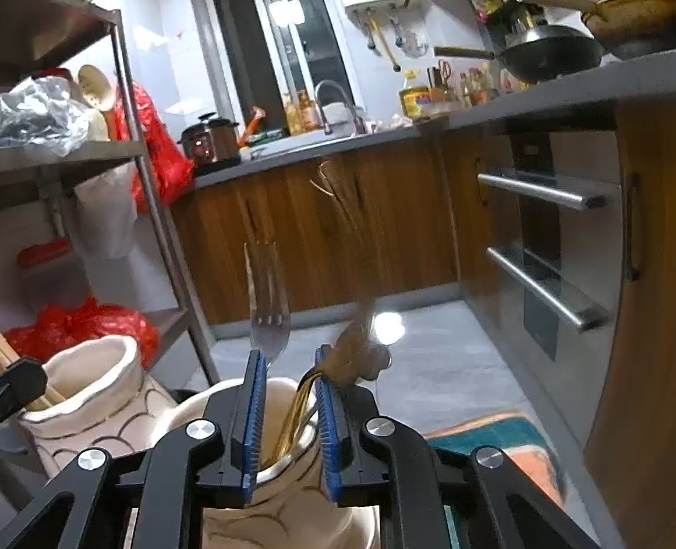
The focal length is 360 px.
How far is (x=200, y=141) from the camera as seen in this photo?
4.865 feet

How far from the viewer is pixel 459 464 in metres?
0.077

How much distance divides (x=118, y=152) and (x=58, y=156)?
0.640 feet

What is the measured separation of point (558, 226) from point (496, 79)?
119.1 centimetres

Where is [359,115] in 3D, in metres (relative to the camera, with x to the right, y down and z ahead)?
(0.134, -0.857, 1.810)

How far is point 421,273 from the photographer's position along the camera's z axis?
1563mm

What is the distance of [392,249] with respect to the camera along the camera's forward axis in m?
1.532

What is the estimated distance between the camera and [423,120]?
1.250m

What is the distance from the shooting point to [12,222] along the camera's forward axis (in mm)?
617

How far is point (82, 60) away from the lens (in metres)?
0.878

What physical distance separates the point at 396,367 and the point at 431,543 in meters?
1.247

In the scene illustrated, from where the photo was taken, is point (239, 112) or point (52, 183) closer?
point (52, 183)

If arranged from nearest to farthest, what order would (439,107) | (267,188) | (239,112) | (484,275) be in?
(484,275) → (267,188) → (439,107) → (239,112)

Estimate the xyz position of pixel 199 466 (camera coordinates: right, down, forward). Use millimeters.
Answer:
(-31, 46, 71)

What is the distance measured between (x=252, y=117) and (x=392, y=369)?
1666 millimetres

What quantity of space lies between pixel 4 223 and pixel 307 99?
1.757 metres

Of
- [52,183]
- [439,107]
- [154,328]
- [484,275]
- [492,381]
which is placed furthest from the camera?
[439,107]

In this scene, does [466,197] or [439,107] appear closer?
[466,197]

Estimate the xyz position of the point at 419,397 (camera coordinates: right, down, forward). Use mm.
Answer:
(264, 386, 1068)

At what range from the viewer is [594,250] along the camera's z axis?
49.4 cm

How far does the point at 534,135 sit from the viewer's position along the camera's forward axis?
612mm

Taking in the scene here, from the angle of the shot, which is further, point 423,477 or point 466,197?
point 466,197

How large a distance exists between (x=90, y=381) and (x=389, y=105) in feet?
6.507
